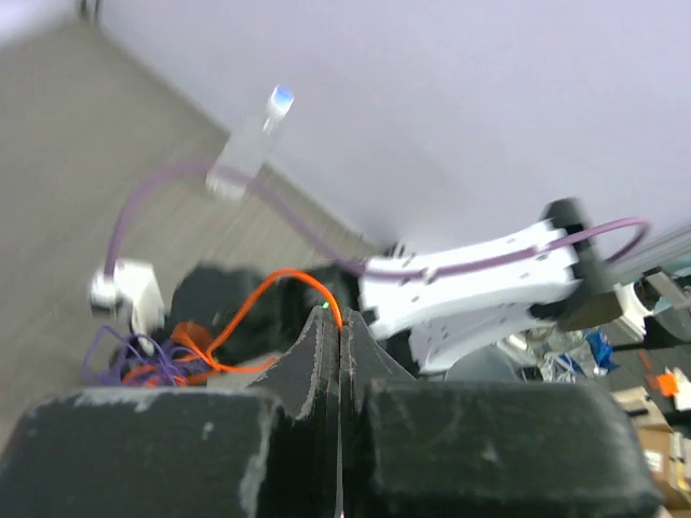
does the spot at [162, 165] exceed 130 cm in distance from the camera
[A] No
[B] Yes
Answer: A
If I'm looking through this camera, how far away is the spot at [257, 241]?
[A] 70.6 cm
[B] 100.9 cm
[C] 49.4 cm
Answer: A
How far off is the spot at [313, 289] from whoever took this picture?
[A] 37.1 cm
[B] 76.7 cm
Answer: A
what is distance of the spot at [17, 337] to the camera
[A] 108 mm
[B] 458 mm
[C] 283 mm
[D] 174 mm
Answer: B
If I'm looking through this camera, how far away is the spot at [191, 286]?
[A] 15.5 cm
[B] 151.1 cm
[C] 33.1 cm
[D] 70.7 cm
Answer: C
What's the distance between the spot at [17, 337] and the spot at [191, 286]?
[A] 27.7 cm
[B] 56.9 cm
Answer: A
